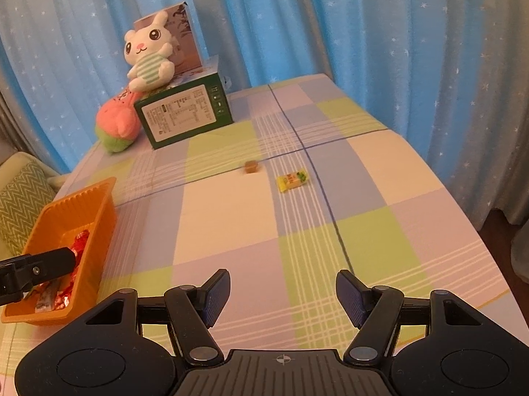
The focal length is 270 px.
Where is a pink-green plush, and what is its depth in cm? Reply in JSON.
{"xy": [116, 125], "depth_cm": 57.0}
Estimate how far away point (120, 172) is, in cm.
55.7
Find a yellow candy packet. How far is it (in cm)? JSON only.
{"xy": [292, 182], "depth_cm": 40.1}
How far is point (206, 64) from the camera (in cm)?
61.7
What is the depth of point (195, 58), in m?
0.59
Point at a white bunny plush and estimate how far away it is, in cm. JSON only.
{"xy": [149, 57], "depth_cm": 48.2}
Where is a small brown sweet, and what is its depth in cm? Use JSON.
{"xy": [251, 167], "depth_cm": 45.0}
